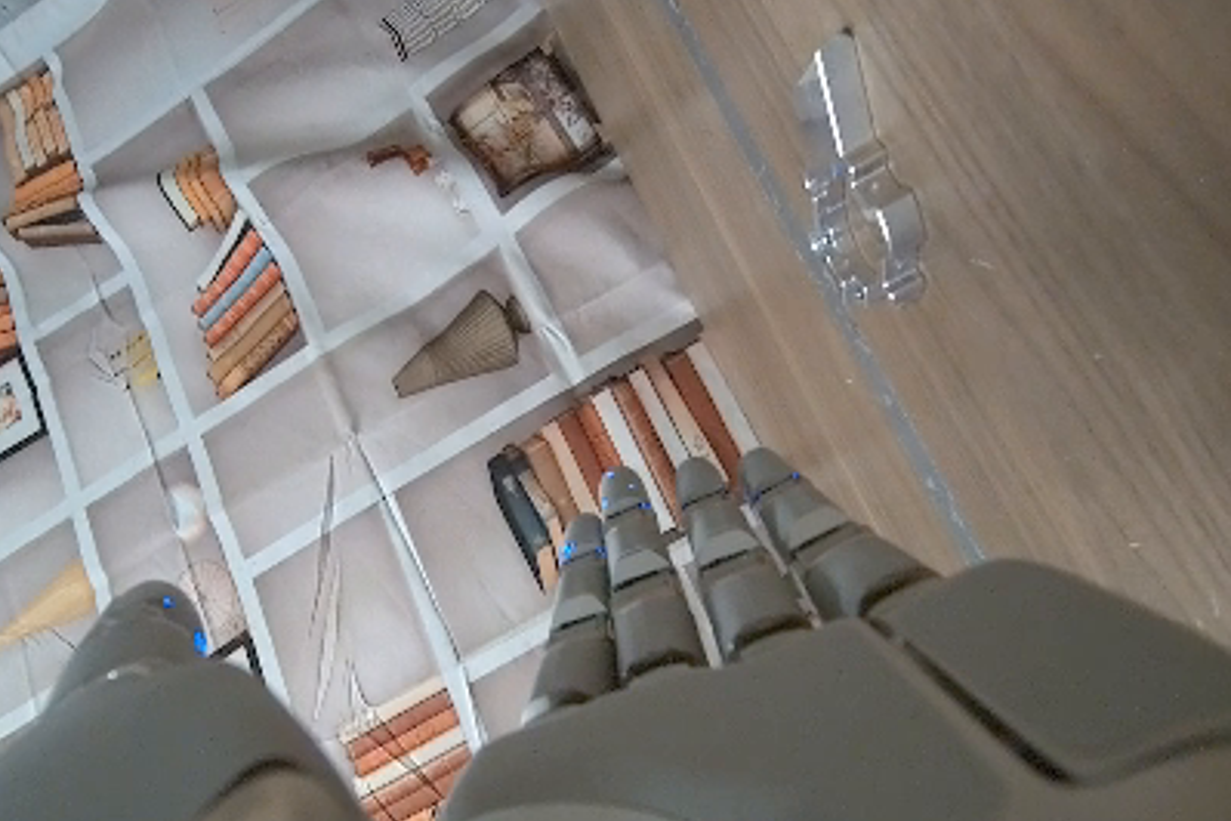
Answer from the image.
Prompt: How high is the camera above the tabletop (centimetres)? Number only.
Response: 11.9

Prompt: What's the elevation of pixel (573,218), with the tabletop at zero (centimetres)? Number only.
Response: 6.0

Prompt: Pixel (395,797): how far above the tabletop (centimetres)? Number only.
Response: 38.4

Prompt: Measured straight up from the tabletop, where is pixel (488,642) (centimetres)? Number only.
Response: 26.8

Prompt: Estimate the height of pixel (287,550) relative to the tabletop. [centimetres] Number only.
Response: 41.4

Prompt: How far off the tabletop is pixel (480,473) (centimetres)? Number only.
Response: 22.3

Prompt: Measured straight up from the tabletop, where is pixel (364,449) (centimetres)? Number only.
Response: 31.5

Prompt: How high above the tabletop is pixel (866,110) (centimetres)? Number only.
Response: 0.0

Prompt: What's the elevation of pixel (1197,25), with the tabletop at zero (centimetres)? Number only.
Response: 0.0

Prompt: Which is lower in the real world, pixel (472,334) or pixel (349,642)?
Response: pixel (472,334)

